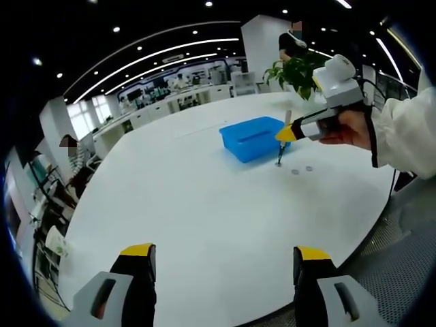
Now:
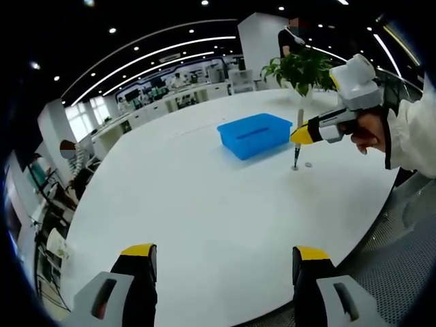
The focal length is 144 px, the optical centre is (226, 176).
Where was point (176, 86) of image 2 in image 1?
[179, 87]
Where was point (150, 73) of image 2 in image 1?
[153, 73]
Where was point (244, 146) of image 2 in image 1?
[246, 148]
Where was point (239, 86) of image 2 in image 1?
[241, 89]
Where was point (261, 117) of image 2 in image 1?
[263, 120]
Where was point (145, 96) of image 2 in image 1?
[147, 96]
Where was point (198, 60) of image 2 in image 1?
[201, 62]
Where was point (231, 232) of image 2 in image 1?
[232, 235]
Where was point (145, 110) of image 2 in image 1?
[147, 110]
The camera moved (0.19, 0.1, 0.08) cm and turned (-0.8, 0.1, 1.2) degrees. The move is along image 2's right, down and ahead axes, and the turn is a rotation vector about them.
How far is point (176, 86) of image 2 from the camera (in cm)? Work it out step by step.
In image 1: (179, 87)
Lens distortion: too large to triangulate
Depth by eye ≈ 425.2 cm
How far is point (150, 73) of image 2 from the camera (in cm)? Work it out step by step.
In image 1: (153, 73)
Lens distortion: too large to triangulate
Depth by eye ≈ 384.2 cm
